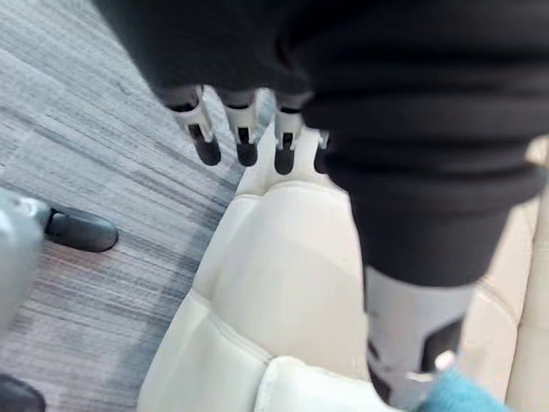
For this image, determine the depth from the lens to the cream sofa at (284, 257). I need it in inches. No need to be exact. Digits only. 11
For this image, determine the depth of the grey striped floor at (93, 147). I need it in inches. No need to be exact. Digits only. 19
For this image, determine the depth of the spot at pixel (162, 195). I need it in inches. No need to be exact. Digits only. 21
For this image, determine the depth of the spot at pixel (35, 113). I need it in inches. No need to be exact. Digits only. 18
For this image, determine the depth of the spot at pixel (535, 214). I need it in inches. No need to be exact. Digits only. 19
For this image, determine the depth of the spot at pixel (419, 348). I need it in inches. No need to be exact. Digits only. 3
